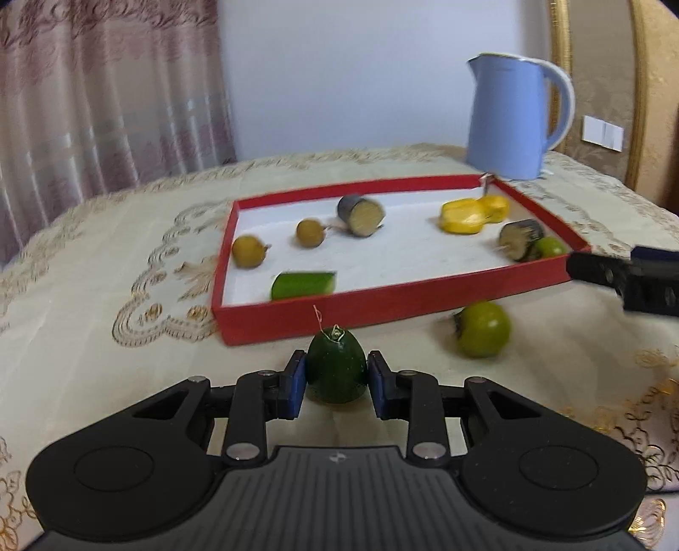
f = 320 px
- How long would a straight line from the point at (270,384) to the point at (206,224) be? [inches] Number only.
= 12.5
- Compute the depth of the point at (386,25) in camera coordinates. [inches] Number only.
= 34.1
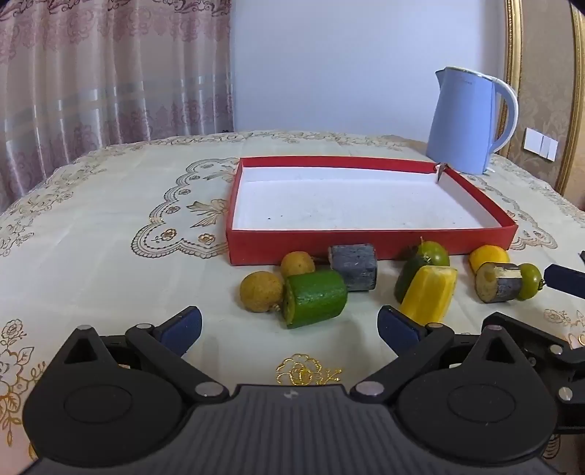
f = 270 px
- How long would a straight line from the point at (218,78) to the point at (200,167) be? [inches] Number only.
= 40.6
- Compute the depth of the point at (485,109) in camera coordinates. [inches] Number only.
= 16.7
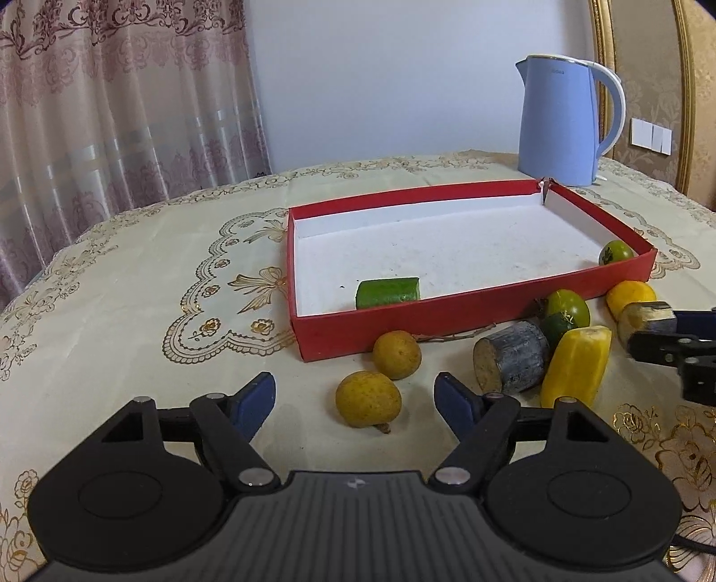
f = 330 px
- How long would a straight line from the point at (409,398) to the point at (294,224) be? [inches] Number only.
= 8.7
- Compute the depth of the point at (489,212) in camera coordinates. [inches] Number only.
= 14.1
